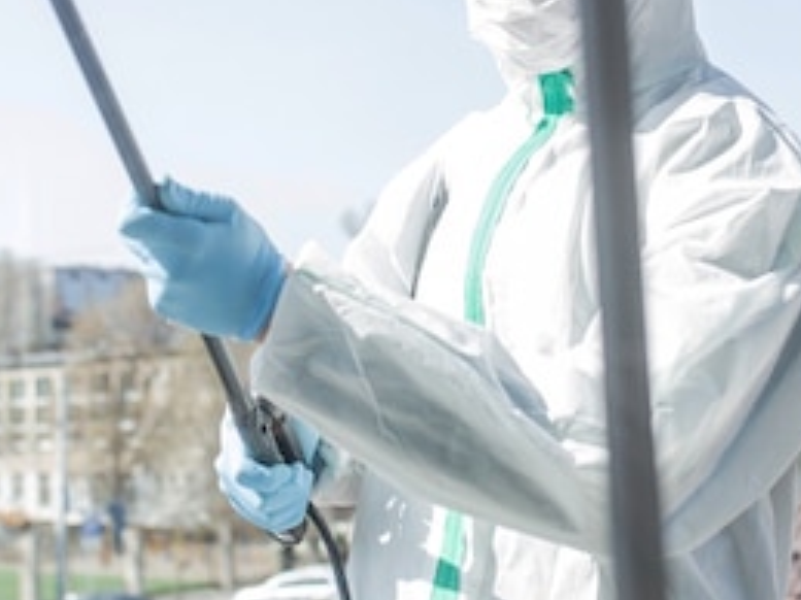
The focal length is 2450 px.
depth from camera for the white face mask near [527, 7]
(1) 123 centimetres (2) 526 centimetres (3) 254 centimetres (4) 1087 centimetres
Answer: (3)
Guess how far the blue latex glove near [205, 261] is from the lens.
(1) 98 centimetres (2) 149 centimetres (3) 226 centimetres
Answer: (3)
how far is the blue latex glove near [205, 261] from the white face mask near [527, 7] in real life
(1) 28 centimetres (2) 10 centimetres (3) 48 centimetres (4) 17 centimetres
Answer: (3)
How far is the point at [527, 286] located from the point at [264, 465]?
(1) 37 centimetres (2) 24 centimetres
Answer: (1)
Depth reading at the point at [527, 286]?
(1) 118 centimetres (2) 246 centimetres
Answer: (2)
Which one is more in the foreground, the point at [264, 465] or the point at [453, 388]?
(1) the point at [264, 465] (2) the point at [453, 388]
Answer: (2)
What's the distance to the point at [675, 140] from the camera position?
(1) 241 centimetres (2) 125 centimetres
Answer: (1)
